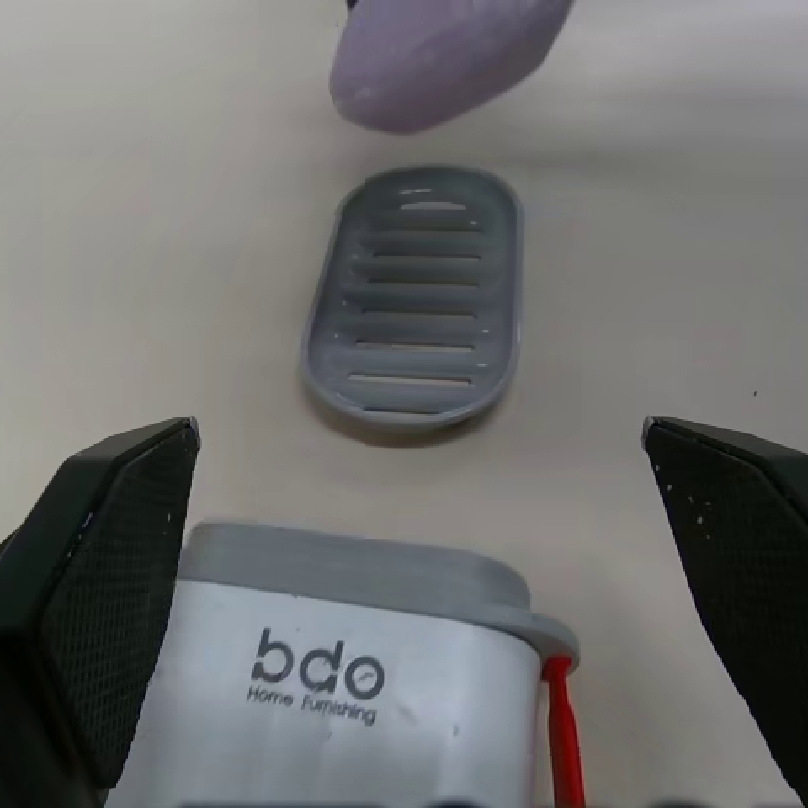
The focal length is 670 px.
Give your best guess for how wide the slatted tray is. Answer in meters. Digits only.
0.057

Work out how far the slatted tray is from the camera's viewpoint. Answer in meters. Digits only.
0.184

